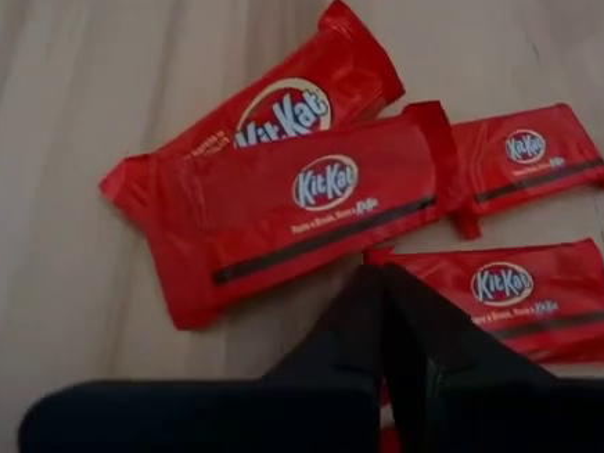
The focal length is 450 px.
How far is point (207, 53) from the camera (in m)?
0.137
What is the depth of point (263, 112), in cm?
12.1
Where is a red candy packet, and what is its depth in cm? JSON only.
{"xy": [270, 208], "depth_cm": 10.3}
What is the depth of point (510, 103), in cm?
17.4
